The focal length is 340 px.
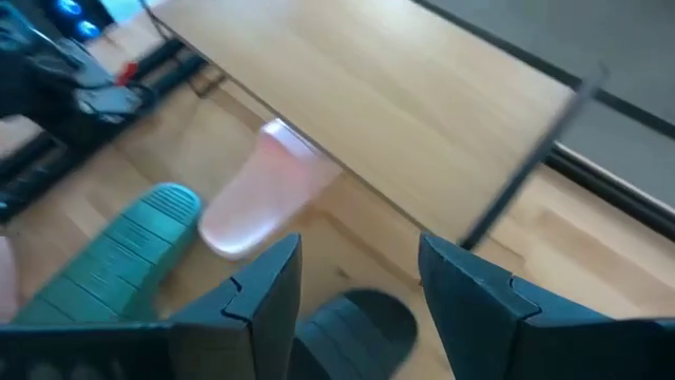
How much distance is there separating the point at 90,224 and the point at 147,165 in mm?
100

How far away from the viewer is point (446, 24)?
0.348m

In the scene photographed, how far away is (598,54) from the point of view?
170.4 cm

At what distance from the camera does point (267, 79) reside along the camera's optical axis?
1.068 ft

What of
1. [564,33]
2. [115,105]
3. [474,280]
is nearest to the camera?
[474,280]

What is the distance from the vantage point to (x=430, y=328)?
36.8 cm

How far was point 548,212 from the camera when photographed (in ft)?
1.371

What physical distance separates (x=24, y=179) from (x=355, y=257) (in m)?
0.435

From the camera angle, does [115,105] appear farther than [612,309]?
Yes

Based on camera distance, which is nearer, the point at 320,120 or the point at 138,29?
the point at 320,120

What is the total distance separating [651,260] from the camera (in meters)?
0.390

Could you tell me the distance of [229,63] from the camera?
33.5 cm

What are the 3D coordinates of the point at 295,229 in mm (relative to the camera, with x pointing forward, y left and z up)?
(419, 48, -50)

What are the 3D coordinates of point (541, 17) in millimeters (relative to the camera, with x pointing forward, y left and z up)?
(1812, -1104, 913)

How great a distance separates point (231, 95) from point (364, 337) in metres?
0.381

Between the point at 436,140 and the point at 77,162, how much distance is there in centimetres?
46.6

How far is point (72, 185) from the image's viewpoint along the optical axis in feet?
1.485
